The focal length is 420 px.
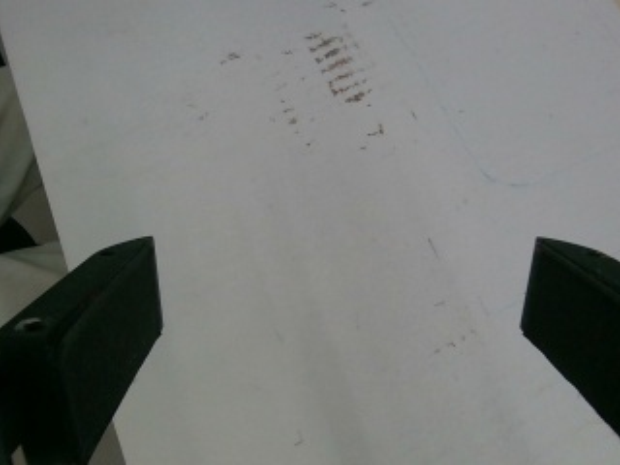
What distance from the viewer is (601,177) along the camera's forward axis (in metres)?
0.327

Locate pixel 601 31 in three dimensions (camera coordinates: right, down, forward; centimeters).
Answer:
(25.4, -17.5, 36.9)

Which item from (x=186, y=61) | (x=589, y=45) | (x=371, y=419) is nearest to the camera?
(x=371, y=419)

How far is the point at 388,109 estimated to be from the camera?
33.0 cm

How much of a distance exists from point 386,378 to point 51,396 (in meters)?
0.241

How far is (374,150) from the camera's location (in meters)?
0.319

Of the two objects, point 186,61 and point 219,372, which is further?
point 186,61

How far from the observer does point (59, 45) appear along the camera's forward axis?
32.4cm

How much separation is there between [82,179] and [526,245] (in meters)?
0.322

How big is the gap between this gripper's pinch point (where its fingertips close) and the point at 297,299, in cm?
17.6

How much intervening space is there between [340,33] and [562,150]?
0.200 meters

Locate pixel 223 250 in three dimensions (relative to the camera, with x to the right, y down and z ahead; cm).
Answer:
(-5.9, 1.3, 28.9)

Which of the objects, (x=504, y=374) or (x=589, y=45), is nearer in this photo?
(x=504, y=374)

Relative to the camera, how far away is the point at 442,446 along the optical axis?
26.4 centimetres

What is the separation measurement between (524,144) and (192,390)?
0.988 feet

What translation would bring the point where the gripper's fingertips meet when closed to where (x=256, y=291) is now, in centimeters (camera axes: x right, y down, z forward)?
(-4.2, 3.3, 17.0)

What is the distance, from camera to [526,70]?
0.351 m

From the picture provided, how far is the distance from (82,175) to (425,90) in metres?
0.268

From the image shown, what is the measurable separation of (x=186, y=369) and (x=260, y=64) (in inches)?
9.17

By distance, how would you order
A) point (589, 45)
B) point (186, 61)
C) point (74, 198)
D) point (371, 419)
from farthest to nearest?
point (589, 45) > point (186, 61) > point (74, 198) > point (371, 419)

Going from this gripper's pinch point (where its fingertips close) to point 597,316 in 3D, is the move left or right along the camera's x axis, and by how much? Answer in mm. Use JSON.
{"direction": "right", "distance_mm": 46}

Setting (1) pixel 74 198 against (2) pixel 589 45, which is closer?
(1) pixel 74 198

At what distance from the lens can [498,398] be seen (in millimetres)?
275

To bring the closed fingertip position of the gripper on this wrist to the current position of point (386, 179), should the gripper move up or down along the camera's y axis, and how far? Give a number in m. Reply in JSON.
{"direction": "up", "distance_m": 0.046}

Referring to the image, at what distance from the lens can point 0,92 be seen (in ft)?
1.497

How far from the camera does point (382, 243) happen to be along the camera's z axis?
299mm

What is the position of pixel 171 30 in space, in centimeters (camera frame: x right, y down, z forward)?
(-11.2, -16.3, 33.5)
